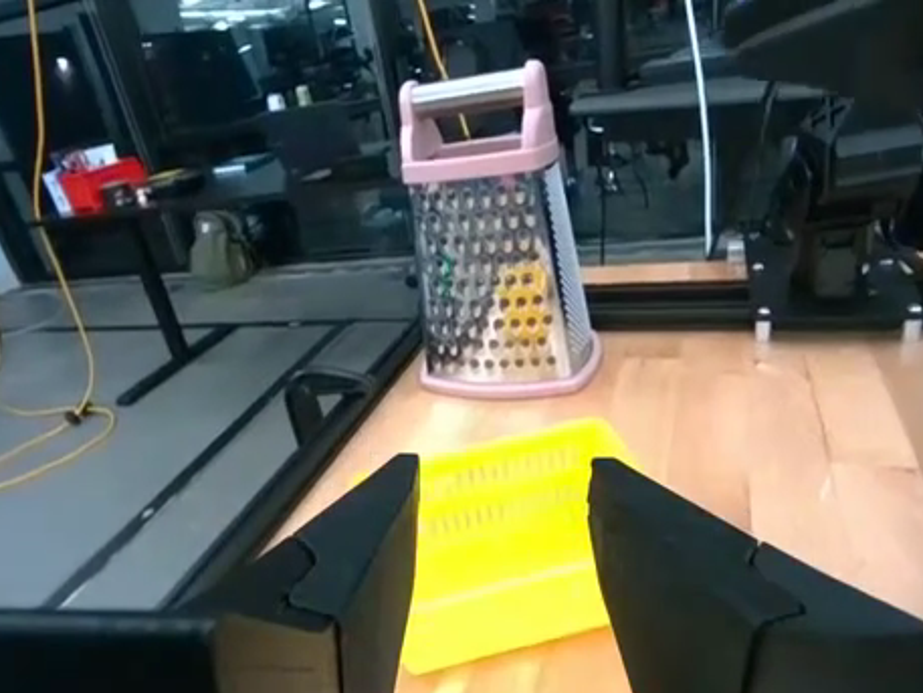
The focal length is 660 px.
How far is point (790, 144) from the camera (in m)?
0.512
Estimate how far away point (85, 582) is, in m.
1.663
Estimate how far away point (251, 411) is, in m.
2.331
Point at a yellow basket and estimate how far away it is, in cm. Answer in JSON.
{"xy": [507, 588], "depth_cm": 28.4}
